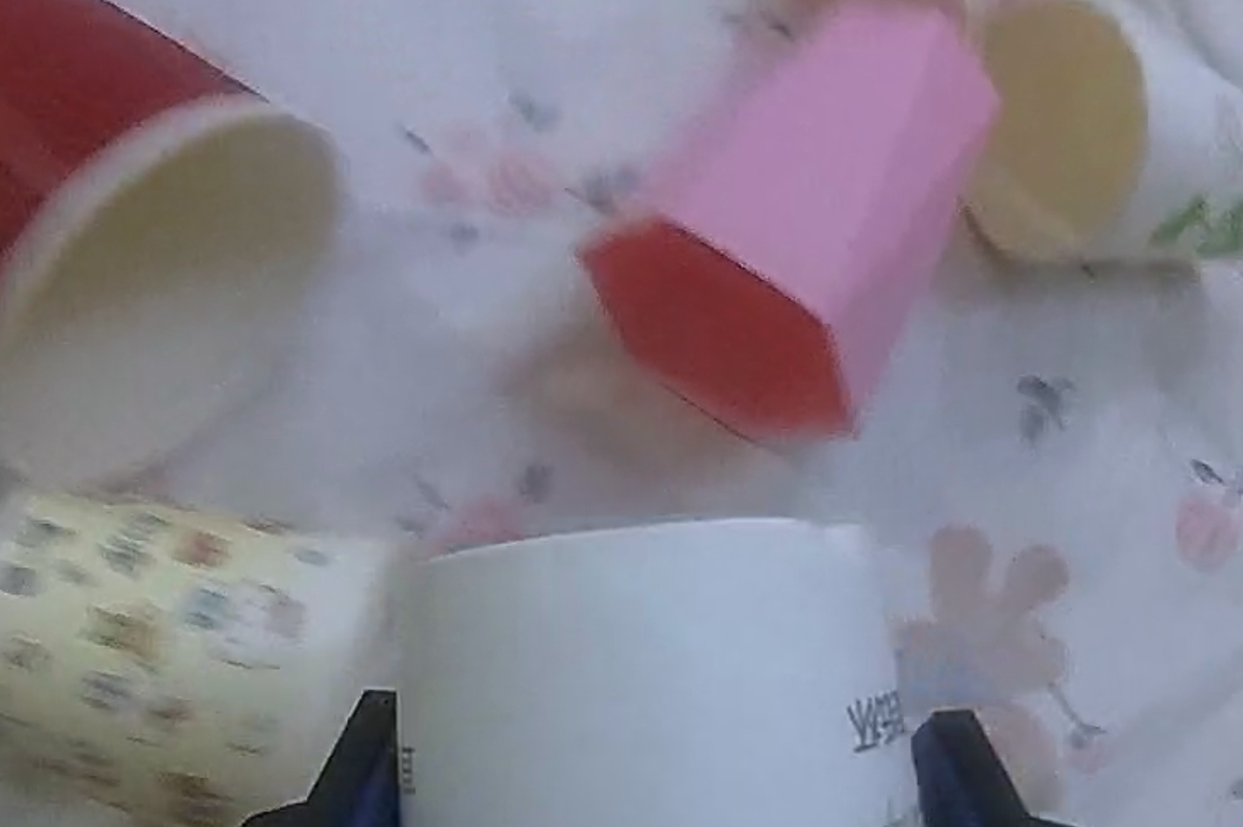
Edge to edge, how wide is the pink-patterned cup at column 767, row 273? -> 5.7 cm.
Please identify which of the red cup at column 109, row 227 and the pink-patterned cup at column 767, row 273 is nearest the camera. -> The red cup.
